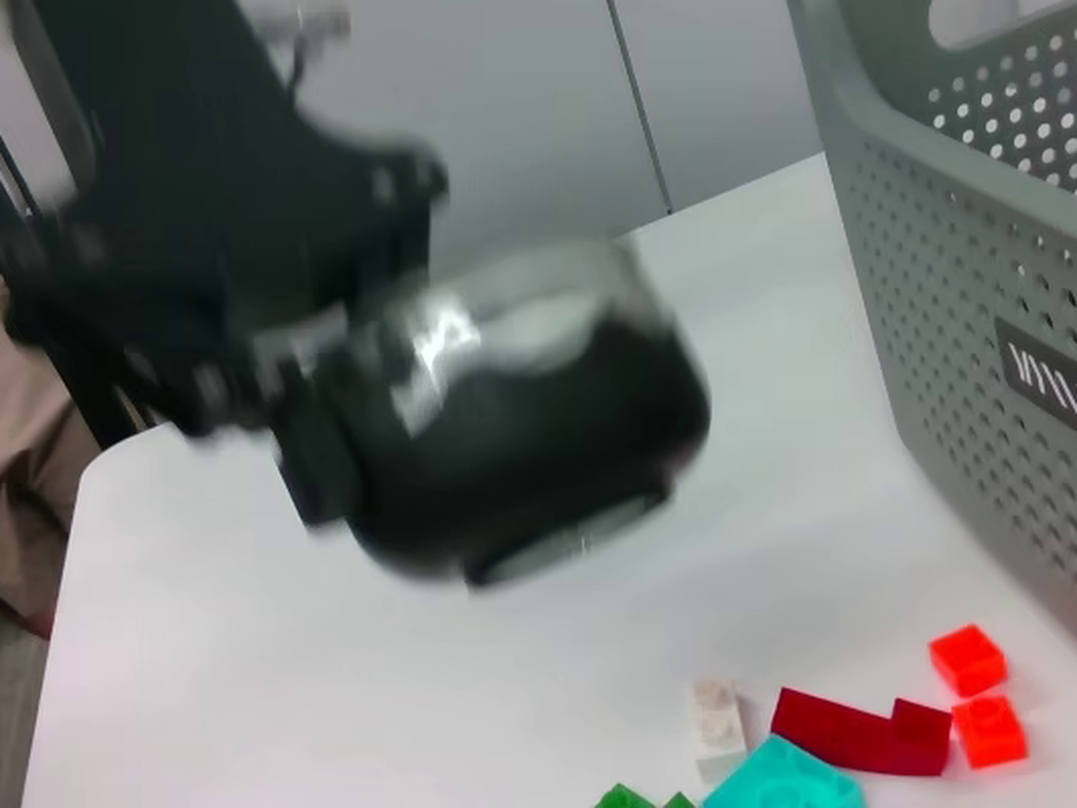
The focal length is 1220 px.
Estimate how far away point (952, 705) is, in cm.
36.2
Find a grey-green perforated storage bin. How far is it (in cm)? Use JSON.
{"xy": [996, 177], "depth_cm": 28.3}
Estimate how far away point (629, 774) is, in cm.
37.6
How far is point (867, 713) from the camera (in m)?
0.353
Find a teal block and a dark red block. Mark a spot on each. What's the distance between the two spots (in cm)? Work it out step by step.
Teal block: pixel (781, 776), depth ≈ 34.2 cm
Dark red block: pixel (907, 746), depth ≈ 34.3 cm
Difference across the image ≈ 3.6 cm
Depth difference = 34.3 - 34.2 = 0.1 cm
Total distance = √(difference across the image² + depth difference²) = √(3.6² + 0.1²) = 3.6 cm
